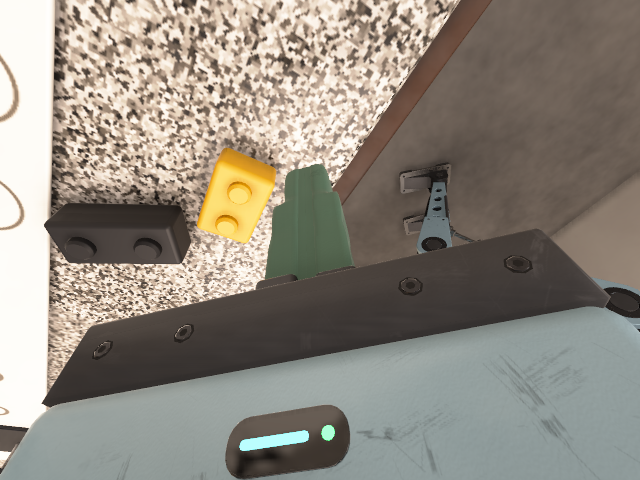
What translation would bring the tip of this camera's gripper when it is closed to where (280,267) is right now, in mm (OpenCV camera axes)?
(-7, 37, -57)

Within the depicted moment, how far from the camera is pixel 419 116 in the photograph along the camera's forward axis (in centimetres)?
102.7

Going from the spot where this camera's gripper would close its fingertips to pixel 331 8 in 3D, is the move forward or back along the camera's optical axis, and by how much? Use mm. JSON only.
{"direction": "forward", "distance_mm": 90}

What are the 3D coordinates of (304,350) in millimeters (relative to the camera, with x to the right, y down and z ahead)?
(-3, 21, 55)

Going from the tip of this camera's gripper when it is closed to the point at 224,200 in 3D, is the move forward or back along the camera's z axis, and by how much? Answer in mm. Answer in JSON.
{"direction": "forward", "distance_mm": 153}

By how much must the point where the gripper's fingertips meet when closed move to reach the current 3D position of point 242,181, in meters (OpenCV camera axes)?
(-0.071, -0.029, 0.140)

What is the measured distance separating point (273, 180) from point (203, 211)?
0.082 meters

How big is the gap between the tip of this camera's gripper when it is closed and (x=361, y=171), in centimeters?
24.3

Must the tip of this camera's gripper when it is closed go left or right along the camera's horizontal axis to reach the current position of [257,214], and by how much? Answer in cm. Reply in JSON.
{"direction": "left", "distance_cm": 6.2}

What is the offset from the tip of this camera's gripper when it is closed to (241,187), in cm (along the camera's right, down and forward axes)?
(-7.1, -2.3, 13.7)

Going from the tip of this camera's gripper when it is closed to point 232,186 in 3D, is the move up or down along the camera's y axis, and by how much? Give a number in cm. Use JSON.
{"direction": "up", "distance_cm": 2.4}

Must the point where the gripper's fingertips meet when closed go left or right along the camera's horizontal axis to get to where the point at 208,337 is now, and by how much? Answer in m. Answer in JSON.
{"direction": "left", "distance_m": 0.019}

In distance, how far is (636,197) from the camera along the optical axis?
1.192 m

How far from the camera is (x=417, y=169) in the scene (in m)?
1.141

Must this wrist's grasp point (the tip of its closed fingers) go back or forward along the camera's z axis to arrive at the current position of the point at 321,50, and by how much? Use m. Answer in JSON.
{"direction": "forward", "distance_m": 0.108}

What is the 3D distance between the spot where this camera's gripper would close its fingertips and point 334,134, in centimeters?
17.7

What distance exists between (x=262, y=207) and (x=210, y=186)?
2.16 inches

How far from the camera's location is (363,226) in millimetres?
1325

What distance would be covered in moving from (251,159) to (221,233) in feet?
0.282

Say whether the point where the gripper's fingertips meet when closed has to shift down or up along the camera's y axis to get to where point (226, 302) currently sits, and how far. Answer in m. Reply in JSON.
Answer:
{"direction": "down", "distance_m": 0.043}
